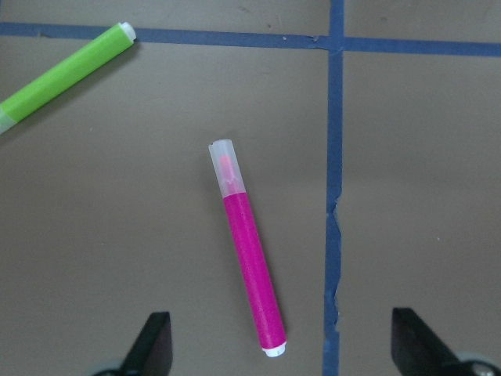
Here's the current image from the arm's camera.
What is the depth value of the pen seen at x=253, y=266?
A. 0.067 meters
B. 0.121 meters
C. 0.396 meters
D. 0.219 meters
D

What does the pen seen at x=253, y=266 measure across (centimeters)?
1.5 centimeters

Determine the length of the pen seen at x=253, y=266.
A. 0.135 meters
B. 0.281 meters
A

